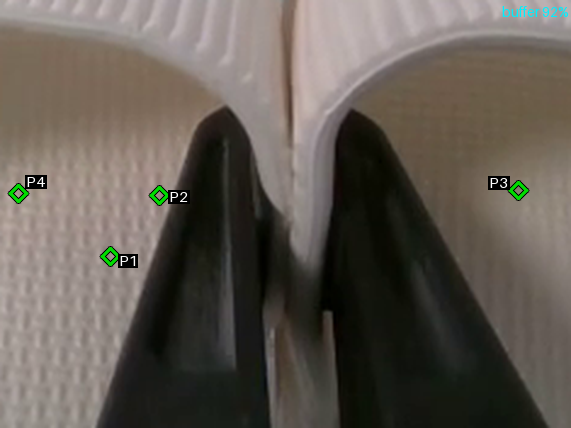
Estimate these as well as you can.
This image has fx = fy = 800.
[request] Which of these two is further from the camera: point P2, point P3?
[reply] point P2
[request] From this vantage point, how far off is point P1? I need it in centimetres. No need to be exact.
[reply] 19 cm
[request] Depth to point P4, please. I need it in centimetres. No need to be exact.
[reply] 20 cm
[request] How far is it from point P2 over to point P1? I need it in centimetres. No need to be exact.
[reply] 2 cm
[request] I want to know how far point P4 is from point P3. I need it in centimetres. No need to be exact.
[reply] 12 cm
